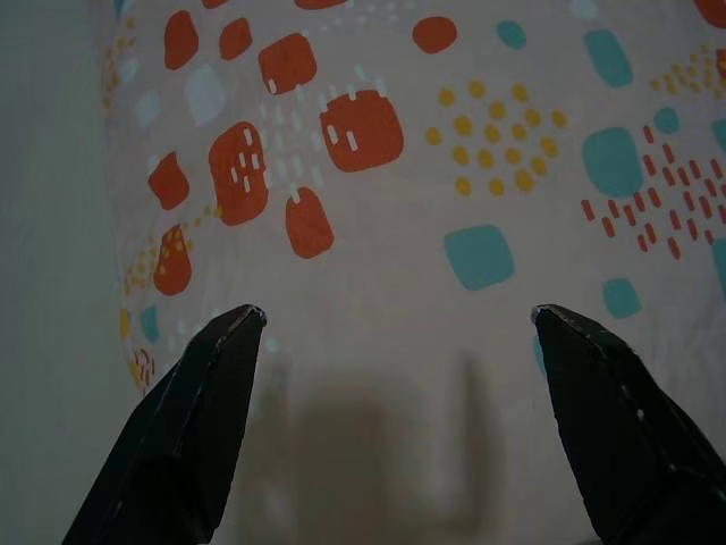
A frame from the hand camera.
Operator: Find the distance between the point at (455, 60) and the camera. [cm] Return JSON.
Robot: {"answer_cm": 20.4}
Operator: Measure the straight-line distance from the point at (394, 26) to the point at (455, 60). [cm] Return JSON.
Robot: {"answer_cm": 3.3}
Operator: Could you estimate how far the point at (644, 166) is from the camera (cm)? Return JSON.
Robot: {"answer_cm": 20.5}
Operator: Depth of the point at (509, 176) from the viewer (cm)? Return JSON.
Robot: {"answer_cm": 19.5}
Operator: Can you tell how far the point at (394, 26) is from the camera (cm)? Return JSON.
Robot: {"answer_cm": 20.8}
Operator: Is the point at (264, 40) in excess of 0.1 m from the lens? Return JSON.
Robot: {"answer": true}
